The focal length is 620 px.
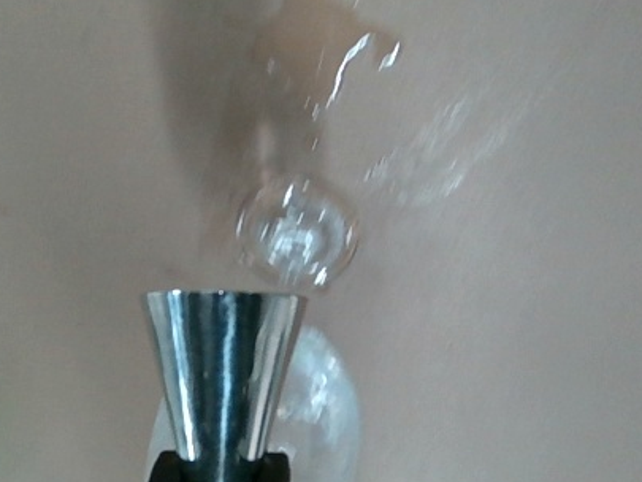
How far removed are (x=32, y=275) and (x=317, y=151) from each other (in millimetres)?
205

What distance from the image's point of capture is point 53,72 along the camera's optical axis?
0.308 meters

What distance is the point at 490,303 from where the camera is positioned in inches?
14.41

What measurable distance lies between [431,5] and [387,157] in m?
0.074

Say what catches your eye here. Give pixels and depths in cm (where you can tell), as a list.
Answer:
- cup (224, 363): 12.8 cm
- glass (295, 232)

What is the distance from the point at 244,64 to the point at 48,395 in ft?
0.987

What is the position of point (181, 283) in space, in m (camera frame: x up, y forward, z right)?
(-0.026, 0.376, -0.087)

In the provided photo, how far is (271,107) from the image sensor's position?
0.311 m

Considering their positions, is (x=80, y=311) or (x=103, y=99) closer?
(x=103, y=99)

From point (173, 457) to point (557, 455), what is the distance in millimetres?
357

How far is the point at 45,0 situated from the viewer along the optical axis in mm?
289

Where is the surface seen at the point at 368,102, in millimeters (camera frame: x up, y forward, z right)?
(67, 307, 22)

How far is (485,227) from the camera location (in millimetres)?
339

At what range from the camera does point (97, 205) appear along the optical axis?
349mm

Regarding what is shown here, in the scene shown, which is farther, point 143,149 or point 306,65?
point 143,149

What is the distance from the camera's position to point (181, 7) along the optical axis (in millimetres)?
287

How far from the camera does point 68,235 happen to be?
1.187ft

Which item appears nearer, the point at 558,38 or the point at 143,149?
the point at 558,38
